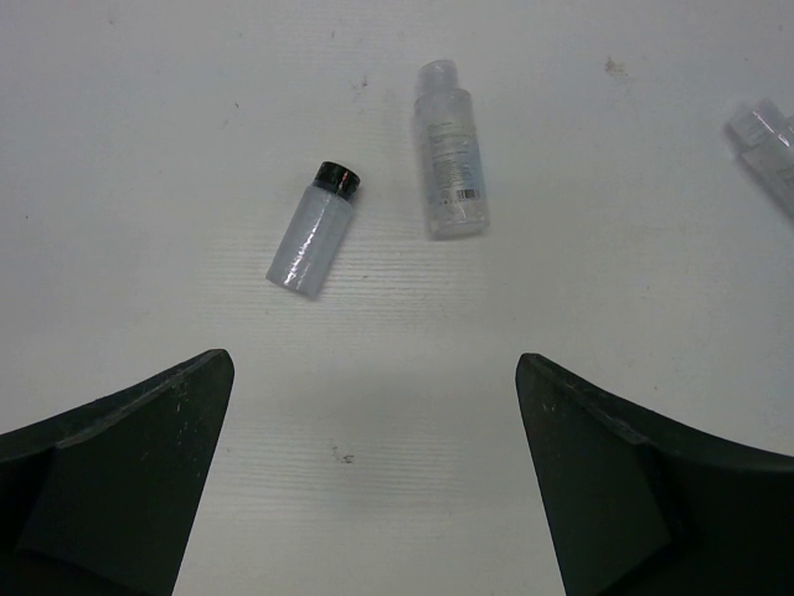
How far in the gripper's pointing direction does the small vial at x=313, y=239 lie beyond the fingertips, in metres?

Approximately 0.155 metres

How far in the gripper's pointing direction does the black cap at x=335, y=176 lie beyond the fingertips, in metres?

Approximately 0.190 metres

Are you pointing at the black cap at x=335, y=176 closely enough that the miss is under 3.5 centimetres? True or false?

False

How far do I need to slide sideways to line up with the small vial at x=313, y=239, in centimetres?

4.7 centimetres to the left

